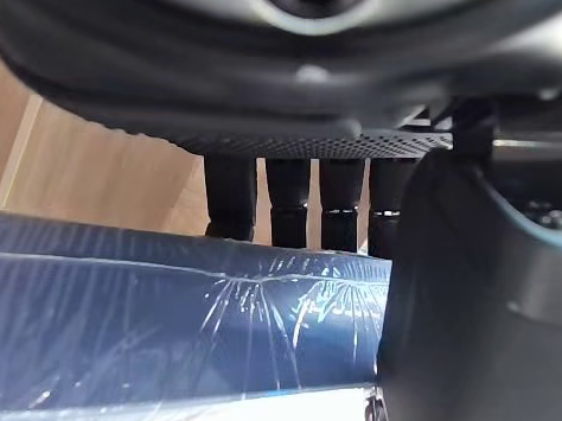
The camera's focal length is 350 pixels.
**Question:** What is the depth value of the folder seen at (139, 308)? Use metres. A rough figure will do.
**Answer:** 0.08 metres from the camera.

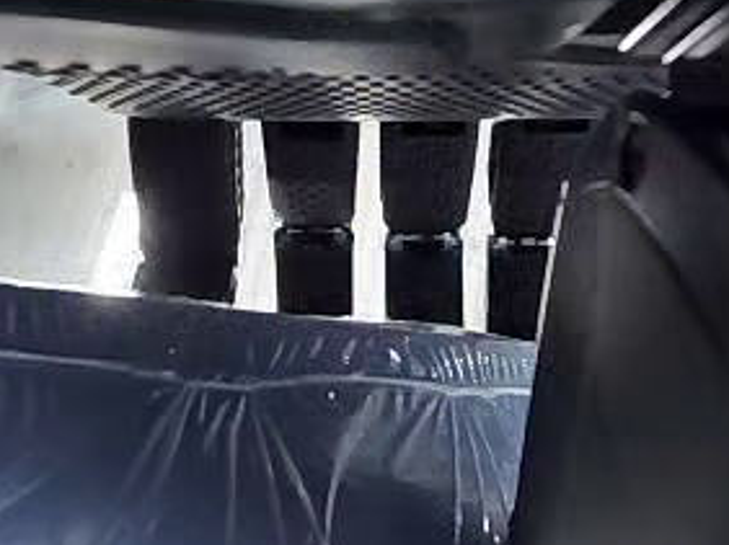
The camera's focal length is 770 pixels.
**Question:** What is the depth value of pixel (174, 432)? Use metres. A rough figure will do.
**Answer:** 0.09 metres from the camera.

